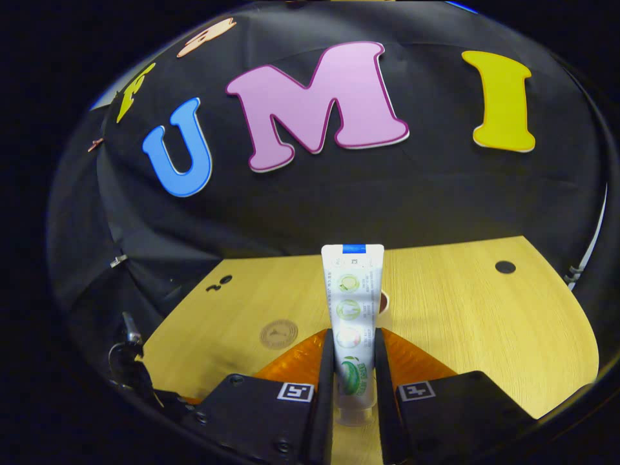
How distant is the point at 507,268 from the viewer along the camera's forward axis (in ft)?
1.03

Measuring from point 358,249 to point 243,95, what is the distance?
486mm

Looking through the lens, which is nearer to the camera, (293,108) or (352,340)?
(352,340)

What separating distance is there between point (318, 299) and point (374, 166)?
14.64 inches

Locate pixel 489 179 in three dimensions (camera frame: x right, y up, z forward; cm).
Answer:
(41.0, 15.1, 33.4)

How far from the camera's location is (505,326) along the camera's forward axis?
20.3 cm

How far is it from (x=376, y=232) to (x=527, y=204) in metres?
0.46

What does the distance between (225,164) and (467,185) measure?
1.994 ft

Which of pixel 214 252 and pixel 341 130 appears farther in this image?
pixel 214 252

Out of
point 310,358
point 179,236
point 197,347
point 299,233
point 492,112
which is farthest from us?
point 179,236

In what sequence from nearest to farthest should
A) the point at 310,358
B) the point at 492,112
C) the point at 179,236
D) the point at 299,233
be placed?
the point at 310,358 → the point at 492,112 → the point at 299,233 → the point at 179,236

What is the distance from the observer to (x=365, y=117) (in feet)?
1.15

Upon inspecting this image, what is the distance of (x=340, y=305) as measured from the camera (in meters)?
0.11

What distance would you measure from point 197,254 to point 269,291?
0.46 metres

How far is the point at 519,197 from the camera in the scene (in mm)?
318

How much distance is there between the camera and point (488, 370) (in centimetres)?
15.2

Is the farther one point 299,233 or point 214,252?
point 214,252

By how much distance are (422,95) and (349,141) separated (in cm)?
19.6

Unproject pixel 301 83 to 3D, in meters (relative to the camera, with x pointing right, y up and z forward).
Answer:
(-0.040, 0.351, 0.329)

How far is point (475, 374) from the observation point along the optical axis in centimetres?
4.6

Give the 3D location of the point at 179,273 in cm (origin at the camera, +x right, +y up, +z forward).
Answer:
(-60.1, -19.6, 78.3)

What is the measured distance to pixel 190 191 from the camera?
1.886ft

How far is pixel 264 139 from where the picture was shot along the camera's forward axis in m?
0.43
